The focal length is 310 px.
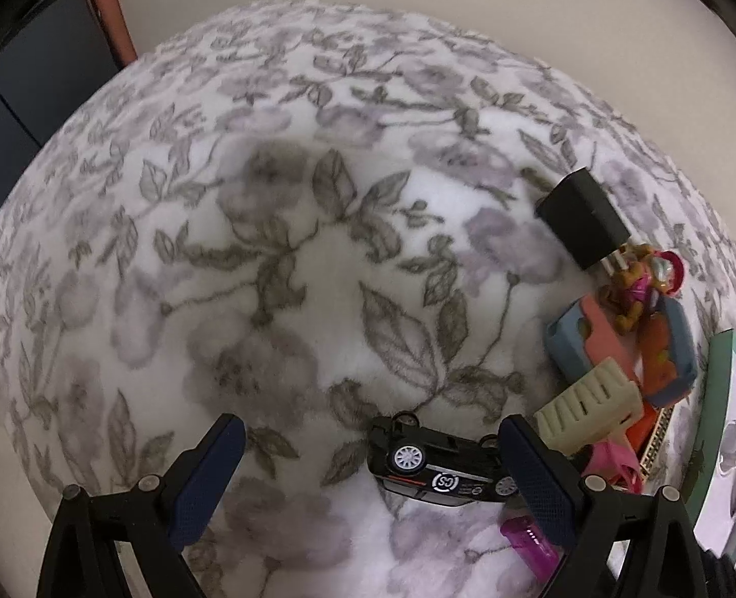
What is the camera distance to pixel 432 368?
14.3 cm

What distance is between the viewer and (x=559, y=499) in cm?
5.9

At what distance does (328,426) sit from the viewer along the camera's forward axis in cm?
13.2

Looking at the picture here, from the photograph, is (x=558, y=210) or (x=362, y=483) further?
(x=558, y=210)

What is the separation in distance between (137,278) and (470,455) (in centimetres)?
20.4

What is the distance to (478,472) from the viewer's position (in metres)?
0.100

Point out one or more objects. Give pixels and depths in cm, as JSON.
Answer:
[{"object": "overturned black toy car", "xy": [440, 470], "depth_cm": 10.0}]

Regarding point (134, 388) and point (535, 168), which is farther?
point (535, 168)

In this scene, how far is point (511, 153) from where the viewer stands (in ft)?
0.645

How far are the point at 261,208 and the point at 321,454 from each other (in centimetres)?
13.7

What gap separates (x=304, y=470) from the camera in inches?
4.91

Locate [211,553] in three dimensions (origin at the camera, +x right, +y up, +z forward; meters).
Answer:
(-0.081, -0.127, 0.105)

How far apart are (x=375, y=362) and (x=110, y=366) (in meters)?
0.158

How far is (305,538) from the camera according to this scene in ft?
0.368

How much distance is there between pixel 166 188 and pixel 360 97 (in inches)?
6.39

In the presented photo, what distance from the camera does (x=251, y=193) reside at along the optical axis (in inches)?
6.94

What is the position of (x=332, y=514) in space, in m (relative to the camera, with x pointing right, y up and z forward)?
(-0.016, -0.097, 0.117)

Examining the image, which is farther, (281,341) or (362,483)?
(281,341)
